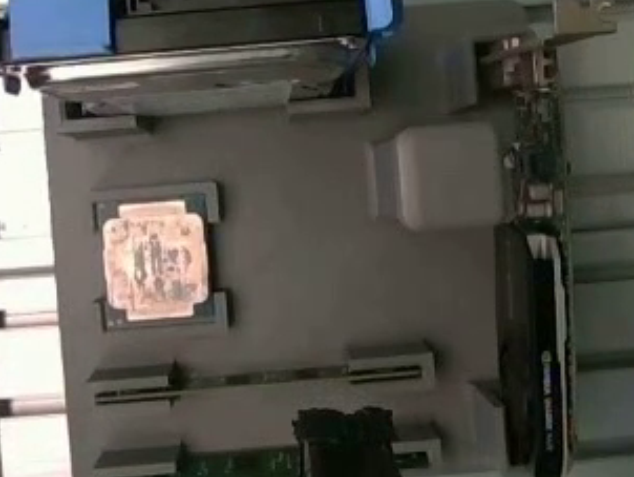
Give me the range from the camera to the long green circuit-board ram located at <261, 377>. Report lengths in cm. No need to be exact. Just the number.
37

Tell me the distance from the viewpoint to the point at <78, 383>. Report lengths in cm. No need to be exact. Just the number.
37

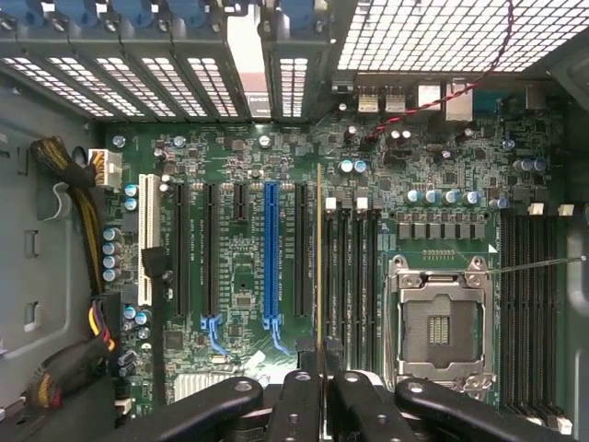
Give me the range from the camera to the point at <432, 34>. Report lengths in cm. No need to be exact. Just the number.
18

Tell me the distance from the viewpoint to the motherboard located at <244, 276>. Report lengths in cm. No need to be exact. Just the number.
25

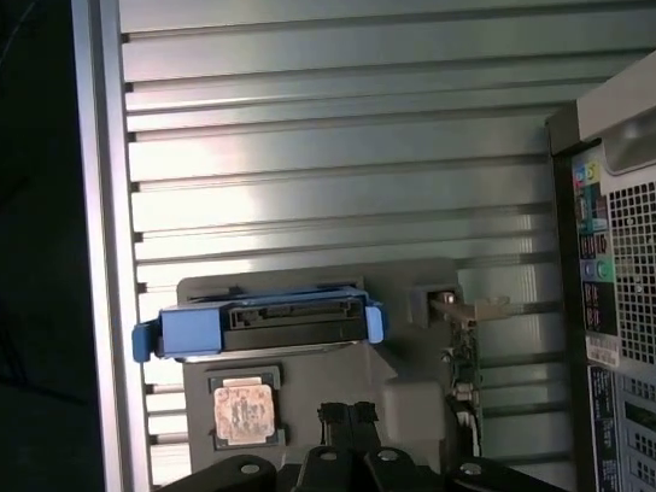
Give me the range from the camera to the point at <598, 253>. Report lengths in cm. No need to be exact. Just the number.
34

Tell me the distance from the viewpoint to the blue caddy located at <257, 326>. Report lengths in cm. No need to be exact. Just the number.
22

